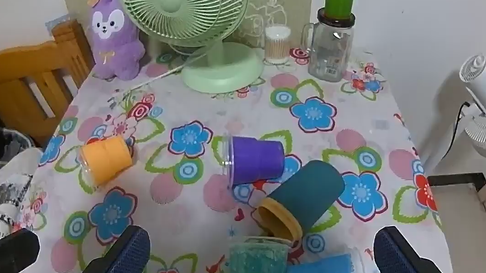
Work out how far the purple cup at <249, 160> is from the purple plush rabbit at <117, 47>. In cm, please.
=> It's about 41.1 cm.
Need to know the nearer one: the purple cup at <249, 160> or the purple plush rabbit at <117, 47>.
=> The purple cup, by the look of it.
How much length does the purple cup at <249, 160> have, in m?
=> Somewhere around 0.083 m.
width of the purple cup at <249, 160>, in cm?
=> 5.9 cm
